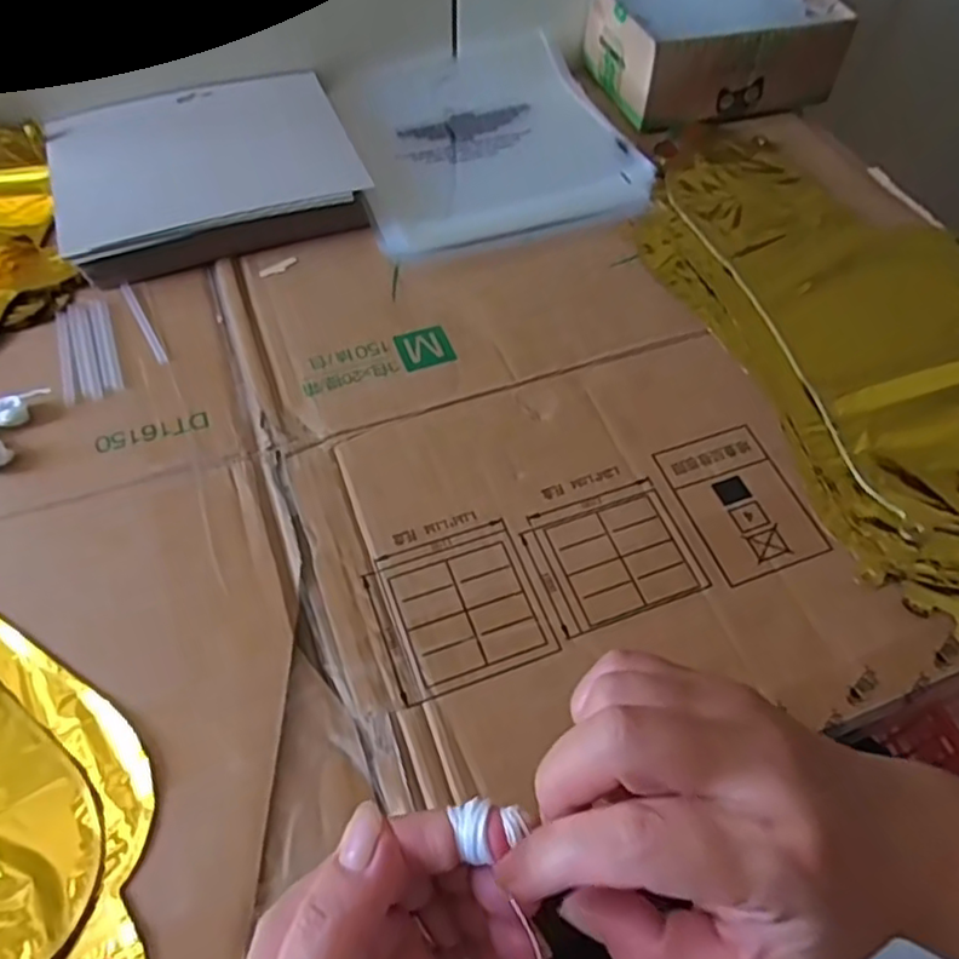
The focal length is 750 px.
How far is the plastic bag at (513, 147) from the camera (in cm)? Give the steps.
Edge pixels: (371, 222), (651, 161)
Real size ≈ 22.8 cm
Size in the image = √((651 - 371)² + (222 - 161)²) = 287 px
Distance from the camera = focal length × real size / size in the image = 750 × 22.8 / 287 = 59.6 cm
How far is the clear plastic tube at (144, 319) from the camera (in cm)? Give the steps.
Edge pixels: (123, 284), (165, 363)
Real size ≈ 5.9 cm
Size in the image = √((165 - 123)² + (363 - 284)²) = 89 px
Distance from the camera = focal length × real size / size in the image = 750 × 5.9 / 89 = 49.7 cm
